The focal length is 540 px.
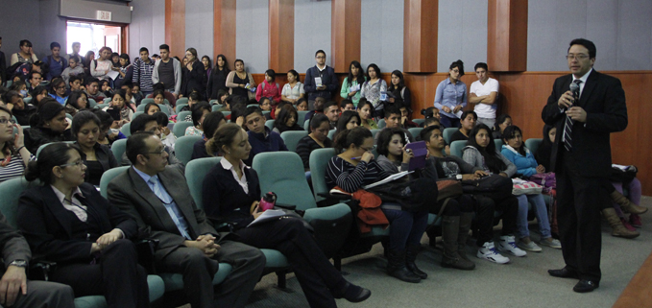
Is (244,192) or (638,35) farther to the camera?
(638,35)

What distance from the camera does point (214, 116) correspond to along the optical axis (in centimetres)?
387

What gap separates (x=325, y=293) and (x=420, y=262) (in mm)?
1401

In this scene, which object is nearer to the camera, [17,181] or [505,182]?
[17,181]

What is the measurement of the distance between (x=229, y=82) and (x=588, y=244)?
778cm

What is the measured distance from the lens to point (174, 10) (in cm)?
1241

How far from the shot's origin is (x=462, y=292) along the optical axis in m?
3.36

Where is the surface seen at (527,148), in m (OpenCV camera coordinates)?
(1.97, -0.06, 5.32)

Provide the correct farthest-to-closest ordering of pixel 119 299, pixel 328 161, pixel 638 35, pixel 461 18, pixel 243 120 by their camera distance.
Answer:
pixel 461 18, pixel 638 35, pixel 243 120, pixel 328 161, pixel 119 299

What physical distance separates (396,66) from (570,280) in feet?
19.3

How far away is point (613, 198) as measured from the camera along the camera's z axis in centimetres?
499

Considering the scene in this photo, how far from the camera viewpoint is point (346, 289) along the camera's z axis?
2.85 metres

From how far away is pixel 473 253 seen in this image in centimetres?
419

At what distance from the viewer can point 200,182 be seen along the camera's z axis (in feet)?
10.0

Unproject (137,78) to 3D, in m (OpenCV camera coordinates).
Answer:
(-3.58, -1.44, 10.34)

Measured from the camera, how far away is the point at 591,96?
329cm

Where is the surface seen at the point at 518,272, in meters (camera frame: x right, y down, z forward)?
(1.34, 0.82, 3.80)

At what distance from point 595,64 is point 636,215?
102 inches

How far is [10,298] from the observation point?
6.37ft

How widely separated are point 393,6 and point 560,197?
616 centimetres

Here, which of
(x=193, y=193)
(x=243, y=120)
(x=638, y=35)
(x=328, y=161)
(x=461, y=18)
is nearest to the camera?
(x=193, y=193)

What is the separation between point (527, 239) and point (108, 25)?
1266cm

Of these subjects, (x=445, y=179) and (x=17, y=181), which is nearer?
(x=17, y=181)
